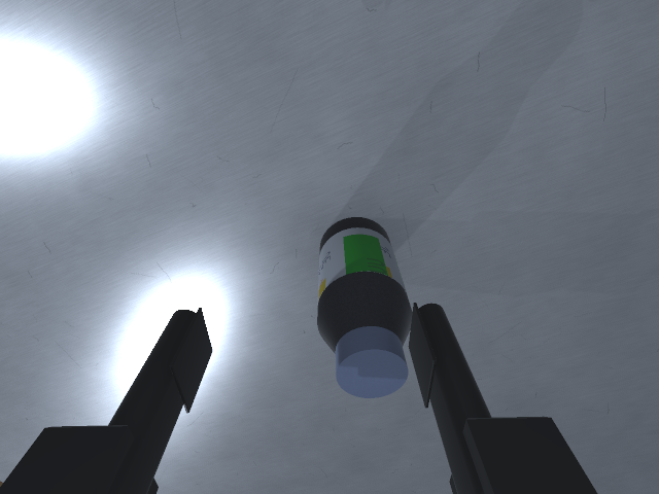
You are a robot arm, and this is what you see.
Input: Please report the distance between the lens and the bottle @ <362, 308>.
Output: The bottle @ <362, 308> sits about 153 mm away.
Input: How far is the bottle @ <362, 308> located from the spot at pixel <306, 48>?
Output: Estimated: 131 mm.
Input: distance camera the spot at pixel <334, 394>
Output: It's 309 mm away.
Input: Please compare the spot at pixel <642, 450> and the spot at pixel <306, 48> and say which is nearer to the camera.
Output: The nearer one is the spot at pixel <306, 48>.
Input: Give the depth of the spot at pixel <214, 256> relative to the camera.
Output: The depth is 235 mm.
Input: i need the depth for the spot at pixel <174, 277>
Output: Roughly 244 mm.
